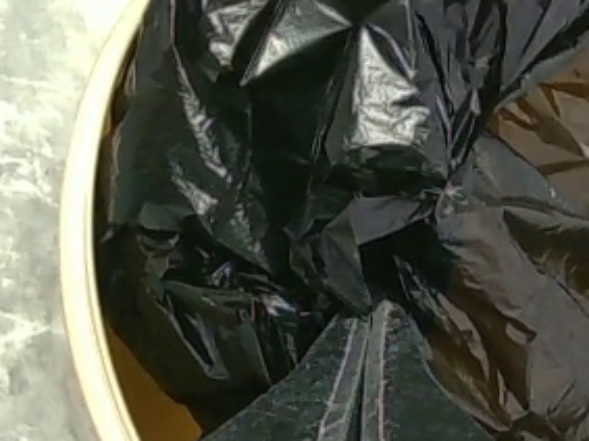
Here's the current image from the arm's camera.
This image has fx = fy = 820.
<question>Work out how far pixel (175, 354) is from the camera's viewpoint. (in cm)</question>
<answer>around 19.0 centimetres</answer>
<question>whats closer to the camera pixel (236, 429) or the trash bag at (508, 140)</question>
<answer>pixel (236, 429)</answer>
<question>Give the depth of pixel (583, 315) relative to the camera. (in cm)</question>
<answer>around 23.3 centimetres</answer>
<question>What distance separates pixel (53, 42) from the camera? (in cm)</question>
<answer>around 43.9 centimetres</answer>
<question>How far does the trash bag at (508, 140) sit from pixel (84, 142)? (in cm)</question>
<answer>around 12.4 centimetres</answer>
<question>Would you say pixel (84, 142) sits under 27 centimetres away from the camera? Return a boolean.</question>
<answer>true</answer>
